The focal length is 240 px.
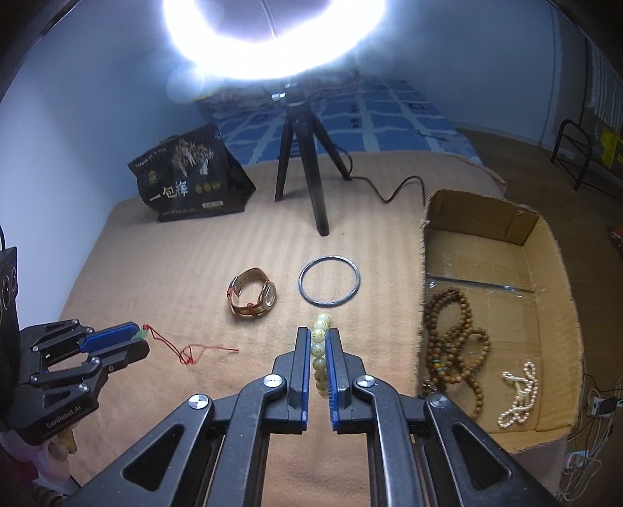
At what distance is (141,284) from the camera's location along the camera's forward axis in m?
0.34

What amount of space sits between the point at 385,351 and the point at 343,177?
0.30 meters

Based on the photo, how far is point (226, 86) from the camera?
2.513 ft

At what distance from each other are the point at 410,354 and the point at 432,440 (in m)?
0.17

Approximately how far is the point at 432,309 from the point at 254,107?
1072 millimetres

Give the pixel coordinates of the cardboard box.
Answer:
[553, 250]

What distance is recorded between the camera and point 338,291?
26.8cm

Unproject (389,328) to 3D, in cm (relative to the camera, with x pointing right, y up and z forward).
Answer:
(7.7, -5.9, 23.1)

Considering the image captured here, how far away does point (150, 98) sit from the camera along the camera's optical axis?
0.57 metres

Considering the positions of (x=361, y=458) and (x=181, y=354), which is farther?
(x=181, y=354)

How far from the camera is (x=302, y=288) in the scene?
28.0 centimetres

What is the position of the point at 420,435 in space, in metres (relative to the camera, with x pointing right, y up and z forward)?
(0.036, -0.055, 0.061)

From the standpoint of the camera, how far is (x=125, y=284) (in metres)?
0.35

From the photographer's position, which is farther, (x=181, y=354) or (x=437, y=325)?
(x=181, y=354)

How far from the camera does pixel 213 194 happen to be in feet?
1.22

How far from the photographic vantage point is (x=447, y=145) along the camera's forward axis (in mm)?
449

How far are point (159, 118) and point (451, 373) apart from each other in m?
1.10

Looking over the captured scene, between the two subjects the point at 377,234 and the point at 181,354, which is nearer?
the point at 181,354
